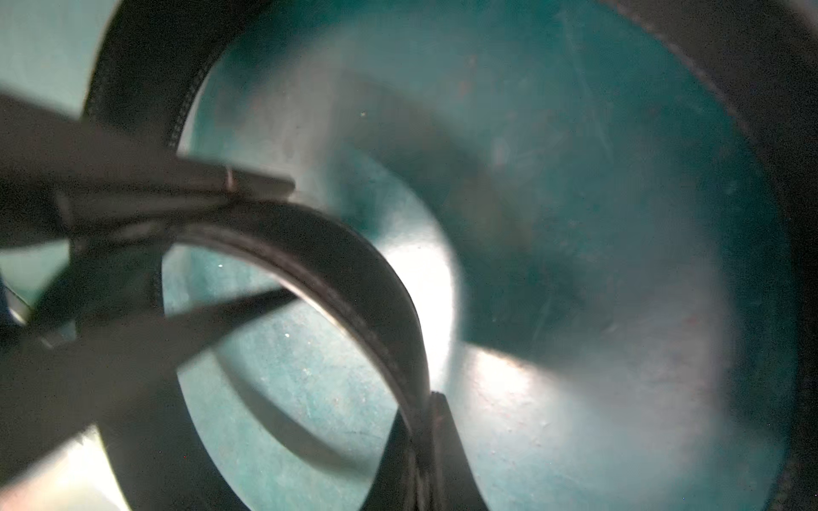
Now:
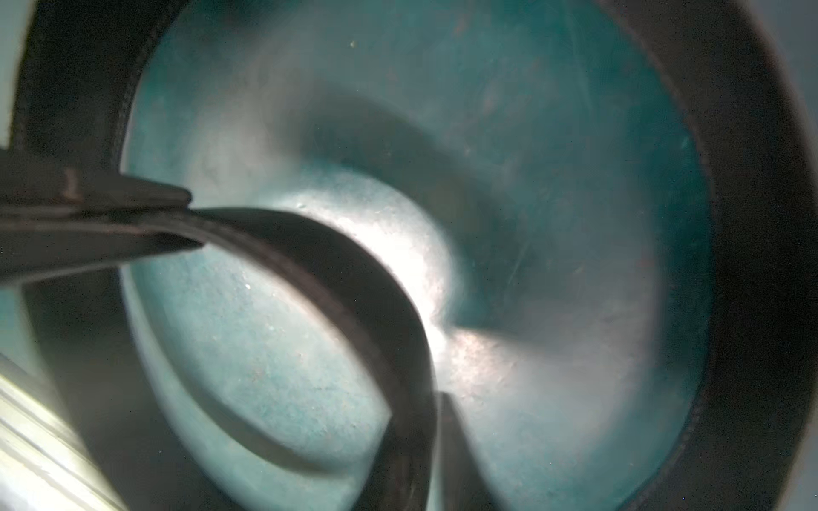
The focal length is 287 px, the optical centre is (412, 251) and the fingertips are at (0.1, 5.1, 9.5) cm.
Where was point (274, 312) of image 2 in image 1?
[310, 359]
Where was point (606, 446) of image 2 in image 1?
out of view
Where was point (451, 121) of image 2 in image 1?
[462, 178]
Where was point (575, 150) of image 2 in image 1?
[598, 202]
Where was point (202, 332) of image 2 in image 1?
[252, 372]
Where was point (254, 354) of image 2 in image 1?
[295, 396]
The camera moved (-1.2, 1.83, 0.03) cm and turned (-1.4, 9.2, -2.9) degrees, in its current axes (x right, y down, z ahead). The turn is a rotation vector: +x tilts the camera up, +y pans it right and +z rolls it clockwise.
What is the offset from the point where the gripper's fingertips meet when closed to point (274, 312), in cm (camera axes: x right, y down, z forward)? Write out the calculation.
Same point in image 1: (310, 359)
Lens distortion: small, but non-square pixels can throw off triangulation
Depth ≈ 13.5 cm
Right of the camera ≈ -6.5 cm
Down from the camera ≈ 2.7 cm
Offset = (right, down, depth) - fingertips = (-6.5, 2.7, 13.5) - (0.1, 5.1, 9.5) = (-6.6, -2.4, 4.0) cm
Between the fingers? no
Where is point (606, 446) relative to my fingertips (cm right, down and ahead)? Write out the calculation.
Same point in image 1: out of view, so can't triangulate
Depth ≈ 12.1 cm
Right of the camera ≈ 8.2 cm
Down from the camera ≈ 7.7 cm
Offset = (right, down, depth) - fingertips = (8.2, 7.7, 12.1) - (0.1, 5.1, 9.5) = (8.1, 2.6, 2.6) cm
Between the fingers? no
